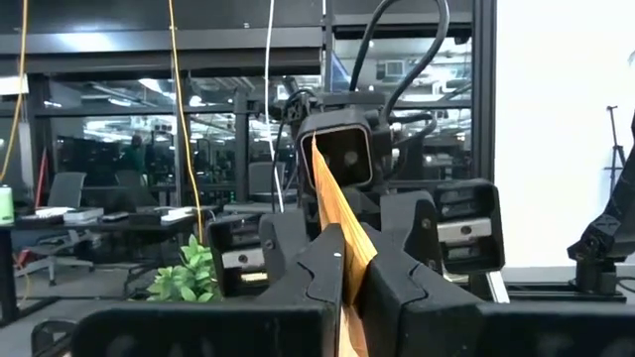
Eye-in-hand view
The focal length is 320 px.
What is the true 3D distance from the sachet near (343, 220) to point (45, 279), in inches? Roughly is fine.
143 inches
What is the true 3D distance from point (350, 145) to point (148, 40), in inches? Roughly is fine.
138 inches
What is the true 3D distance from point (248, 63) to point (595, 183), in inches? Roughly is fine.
128 inches
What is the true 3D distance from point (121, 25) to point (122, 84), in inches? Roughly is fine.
23 inches
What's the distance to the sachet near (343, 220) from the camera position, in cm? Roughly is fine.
10 centimeters
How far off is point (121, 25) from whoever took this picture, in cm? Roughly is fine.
301 centimeters
